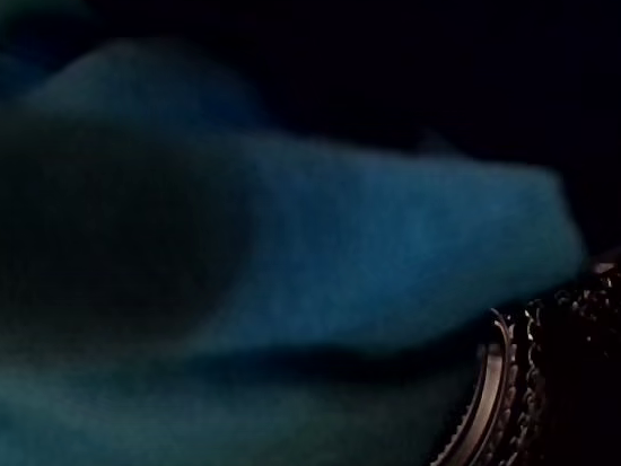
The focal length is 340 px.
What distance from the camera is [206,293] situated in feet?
0.168

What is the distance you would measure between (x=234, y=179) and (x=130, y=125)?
0.061ft

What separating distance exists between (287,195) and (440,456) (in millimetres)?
47

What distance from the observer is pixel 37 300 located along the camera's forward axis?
49mm

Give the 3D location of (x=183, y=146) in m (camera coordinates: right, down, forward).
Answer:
(-0.019, -0.013, 0.053)

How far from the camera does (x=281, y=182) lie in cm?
5.1

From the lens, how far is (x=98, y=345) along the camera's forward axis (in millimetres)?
49

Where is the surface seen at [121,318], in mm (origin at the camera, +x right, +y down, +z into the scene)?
(-27, 12, 50)

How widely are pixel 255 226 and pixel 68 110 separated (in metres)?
0.034

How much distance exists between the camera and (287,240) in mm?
51

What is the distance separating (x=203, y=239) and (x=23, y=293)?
0.024m

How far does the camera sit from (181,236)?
0.171 ft

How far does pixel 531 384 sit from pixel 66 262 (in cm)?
7.2

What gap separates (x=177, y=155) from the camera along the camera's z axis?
2.10 inches

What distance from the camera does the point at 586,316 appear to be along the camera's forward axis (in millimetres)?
66

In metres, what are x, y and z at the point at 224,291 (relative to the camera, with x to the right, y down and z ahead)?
(-0.013, 0.009, 0.051)

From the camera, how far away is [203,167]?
2.07 inches
